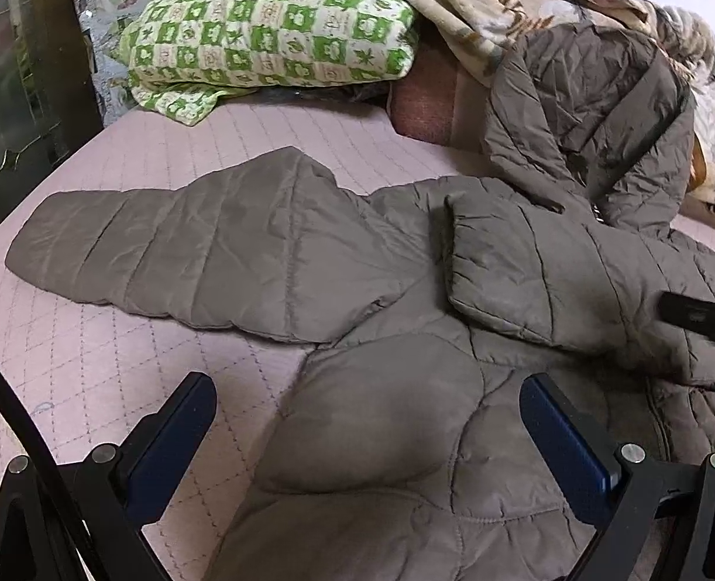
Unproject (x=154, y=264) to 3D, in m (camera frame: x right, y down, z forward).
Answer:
(-0.165, -0.019, 0.259)

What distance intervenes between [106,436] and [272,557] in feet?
0.46

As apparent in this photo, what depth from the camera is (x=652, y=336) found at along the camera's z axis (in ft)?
0.67

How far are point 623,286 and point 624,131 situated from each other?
23.3 cm

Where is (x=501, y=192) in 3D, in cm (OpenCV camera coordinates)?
(15.0, -10.2, 34.5)

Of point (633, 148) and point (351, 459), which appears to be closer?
point (351, 459)

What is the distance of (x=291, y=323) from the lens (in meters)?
0.22

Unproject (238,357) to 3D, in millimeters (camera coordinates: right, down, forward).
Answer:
(-82, 47, 238)

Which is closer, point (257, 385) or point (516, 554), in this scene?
point (516, 554)

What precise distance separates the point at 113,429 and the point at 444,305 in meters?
0.24

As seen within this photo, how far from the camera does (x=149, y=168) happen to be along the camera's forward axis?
0.41 meters

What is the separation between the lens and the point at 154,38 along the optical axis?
15.90 inches

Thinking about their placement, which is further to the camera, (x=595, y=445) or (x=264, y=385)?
(x=264, y=385)

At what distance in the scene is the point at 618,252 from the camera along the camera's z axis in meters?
0.26

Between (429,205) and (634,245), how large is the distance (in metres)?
0.21

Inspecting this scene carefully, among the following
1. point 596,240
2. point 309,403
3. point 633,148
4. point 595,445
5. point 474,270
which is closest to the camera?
point 595,445

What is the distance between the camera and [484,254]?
8.73 inches

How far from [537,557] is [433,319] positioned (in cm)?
15.9

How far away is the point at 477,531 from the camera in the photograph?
0.461ft

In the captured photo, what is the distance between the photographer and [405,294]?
238mm

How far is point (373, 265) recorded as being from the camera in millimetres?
242

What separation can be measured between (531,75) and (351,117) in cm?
27.7

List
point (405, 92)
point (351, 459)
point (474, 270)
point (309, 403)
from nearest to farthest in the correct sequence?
1. point (351, 459)
2. point (309, 403)
3. point (474, 270)
4. point (405, 92)
